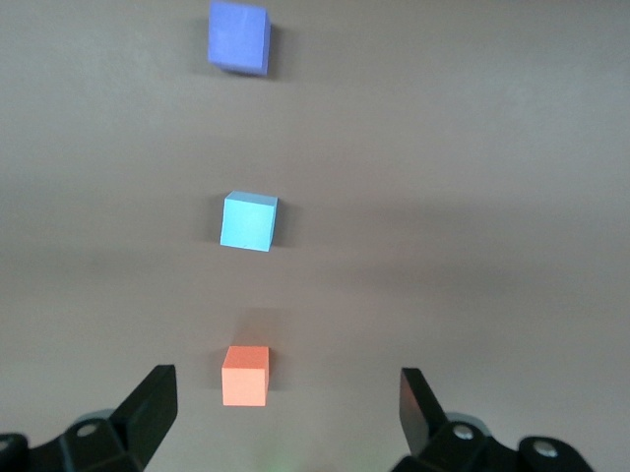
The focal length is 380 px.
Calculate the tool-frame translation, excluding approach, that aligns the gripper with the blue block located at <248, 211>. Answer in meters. Shift 0.071 meters to the left and 0.055 meters up.
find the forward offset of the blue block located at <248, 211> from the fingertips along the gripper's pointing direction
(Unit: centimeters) Approx. 31.4 centimeters.
